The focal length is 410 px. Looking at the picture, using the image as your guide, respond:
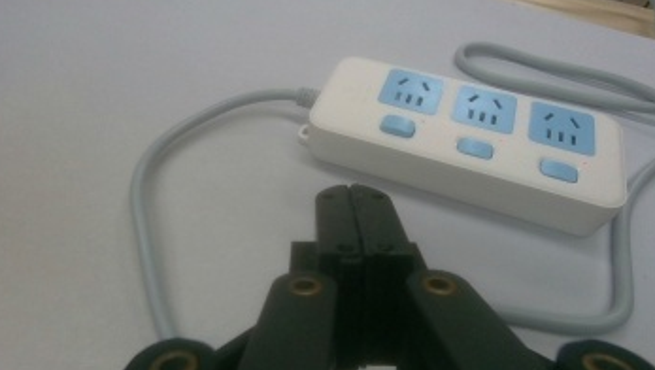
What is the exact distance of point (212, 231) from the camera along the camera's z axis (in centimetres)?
21.7

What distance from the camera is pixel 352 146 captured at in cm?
22.7

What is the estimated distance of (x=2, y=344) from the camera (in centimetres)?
17.8

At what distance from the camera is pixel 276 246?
0.700 feet

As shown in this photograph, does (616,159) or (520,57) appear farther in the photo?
(520,57)

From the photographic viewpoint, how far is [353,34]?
0.33 metres

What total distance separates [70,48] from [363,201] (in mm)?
310

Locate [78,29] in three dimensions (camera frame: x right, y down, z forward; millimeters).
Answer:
(-205, -128, 330)

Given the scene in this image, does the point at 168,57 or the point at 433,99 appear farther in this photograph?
the point at 168,57

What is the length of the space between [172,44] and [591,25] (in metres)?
0.34

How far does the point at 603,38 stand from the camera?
0.33 m

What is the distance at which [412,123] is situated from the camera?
0.23 meters

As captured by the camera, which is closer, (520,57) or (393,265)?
(393,265)

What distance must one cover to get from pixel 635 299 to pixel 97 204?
282mm

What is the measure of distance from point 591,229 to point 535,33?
19.4 centimetres

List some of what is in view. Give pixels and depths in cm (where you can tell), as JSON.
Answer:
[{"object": "blue switch", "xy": [397, 127], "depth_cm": 22.2}, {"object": "power strip", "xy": [470, 138], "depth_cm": 22.2}, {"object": "grey cable", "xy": [144, 219]}]

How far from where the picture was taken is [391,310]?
0.08 m

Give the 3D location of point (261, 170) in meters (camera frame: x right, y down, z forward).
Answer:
(-0.039, -0.008, 0.243)
